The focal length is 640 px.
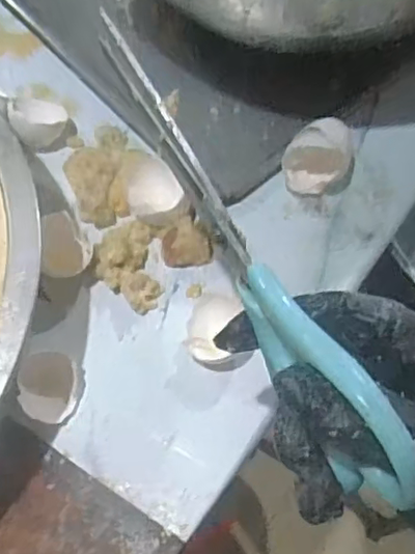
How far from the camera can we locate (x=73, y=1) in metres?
0.517

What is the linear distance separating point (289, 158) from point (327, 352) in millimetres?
243

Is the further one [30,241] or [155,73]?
[155,73]

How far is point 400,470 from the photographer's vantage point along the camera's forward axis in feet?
0.657

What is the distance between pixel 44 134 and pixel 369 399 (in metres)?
0.330

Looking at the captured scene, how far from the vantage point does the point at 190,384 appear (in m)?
0.387

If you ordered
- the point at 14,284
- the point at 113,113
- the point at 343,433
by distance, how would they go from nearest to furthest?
1. the point at 343,433
2. the point at 14,284
3. the point at 113,113

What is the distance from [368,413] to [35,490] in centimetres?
23.2

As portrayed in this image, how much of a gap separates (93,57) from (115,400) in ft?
0.879

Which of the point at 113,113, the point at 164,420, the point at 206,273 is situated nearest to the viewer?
the point at 164,420

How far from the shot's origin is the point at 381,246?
1.435 feet

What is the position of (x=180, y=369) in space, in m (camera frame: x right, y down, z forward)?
(-0.017, 0.058, 0.392)

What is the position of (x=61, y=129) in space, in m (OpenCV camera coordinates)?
(-0.101, -0.102, 0.456)

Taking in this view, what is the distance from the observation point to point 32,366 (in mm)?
373

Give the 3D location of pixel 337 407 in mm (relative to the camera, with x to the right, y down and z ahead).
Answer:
(43, 43, 211)

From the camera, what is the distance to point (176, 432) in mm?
374

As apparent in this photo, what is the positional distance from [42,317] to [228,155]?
0.562 feet

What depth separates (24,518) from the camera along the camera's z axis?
13.81 inches

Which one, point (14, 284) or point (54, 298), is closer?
point (14, 284)

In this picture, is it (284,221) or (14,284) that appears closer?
(14,284)

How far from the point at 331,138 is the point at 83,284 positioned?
0.187 meters

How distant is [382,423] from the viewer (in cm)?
20.1

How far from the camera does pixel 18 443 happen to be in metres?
0.371
